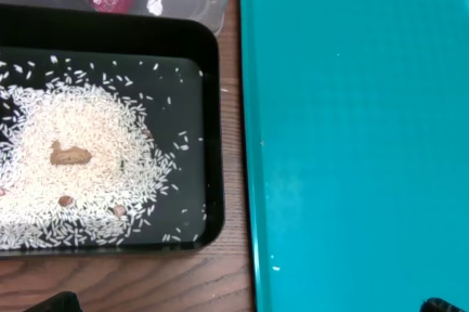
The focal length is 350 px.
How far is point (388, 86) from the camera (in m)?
0.354
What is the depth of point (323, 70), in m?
0.343
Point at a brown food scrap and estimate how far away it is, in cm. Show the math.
Location: (75, 155)
Endpoints: (52, 152), (89, 152)
Size in pixels = 89 - 52 = 37 px
Physical size ≈ 2.7 cm
Depth = focal length * physical size / size in pixels = 350 * 2.7 / 37 = 25.5 cm
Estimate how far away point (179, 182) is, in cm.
29.1
